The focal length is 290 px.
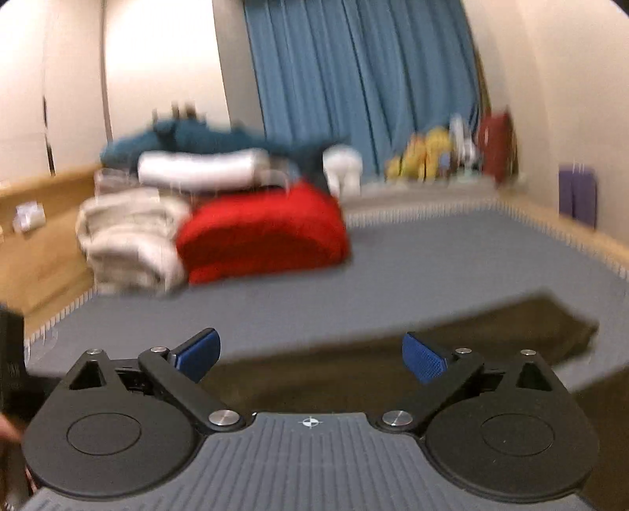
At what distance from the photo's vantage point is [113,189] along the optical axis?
39.21 inches

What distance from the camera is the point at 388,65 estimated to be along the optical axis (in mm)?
1673

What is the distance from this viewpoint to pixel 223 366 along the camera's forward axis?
555 mm

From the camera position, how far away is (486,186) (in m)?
1.296

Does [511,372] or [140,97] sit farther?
[140,97]

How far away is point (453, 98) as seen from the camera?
169.5 centimetres

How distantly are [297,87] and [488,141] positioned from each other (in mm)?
1321

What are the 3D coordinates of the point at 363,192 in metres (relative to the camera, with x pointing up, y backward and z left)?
(0.355, -1.408, -0.244)

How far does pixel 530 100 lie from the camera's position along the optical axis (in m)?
1.059

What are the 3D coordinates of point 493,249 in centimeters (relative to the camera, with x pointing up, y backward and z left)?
(4.9, -85.2, -60.2)

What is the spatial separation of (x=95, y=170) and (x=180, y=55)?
81.6 cm

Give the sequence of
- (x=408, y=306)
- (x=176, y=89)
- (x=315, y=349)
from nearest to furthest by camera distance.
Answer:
(x=315, y=349), (x=408, y=306), (x=176, y=89)

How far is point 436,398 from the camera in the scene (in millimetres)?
63

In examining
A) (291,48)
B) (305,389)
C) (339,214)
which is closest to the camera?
(305,389)

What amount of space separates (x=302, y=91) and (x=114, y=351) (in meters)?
1.929

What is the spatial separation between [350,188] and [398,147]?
0.718 m

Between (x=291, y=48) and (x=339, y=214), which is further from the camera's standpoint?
(x=291, y=48)

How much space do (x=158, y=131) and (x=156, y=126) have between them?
24 mm

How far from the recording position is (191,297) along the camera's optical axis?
93.0 centimetres

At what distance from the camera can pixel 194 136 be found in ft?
3.481

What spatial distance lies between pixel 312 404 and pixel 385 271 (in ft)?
1.712

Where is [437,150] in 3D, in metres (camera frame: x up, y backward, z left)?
(0.621, -1.418, -0.674)
